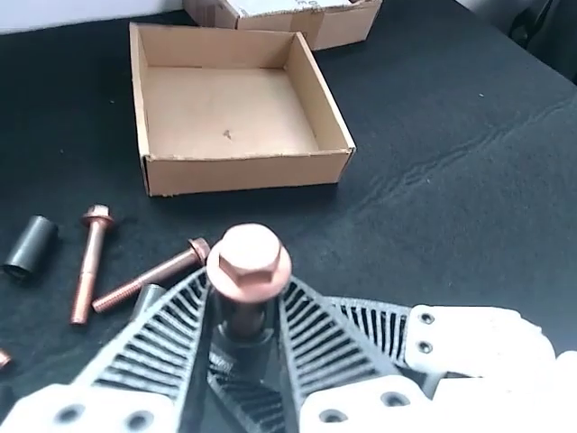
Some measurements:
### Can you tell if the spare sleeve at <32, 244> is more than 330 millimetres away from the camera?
Nope

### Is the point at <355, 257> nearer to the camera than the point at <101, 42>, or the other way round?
point at <355, 257>

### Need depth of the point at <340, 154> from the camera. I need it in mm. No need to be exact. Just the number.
301

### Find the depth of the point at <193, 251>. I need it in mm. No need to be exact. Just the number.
259

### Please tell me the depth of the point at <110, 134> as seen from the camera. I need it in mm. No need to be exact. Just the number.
303

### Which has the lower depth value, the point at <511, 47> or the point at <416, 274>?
point at <416, 274>

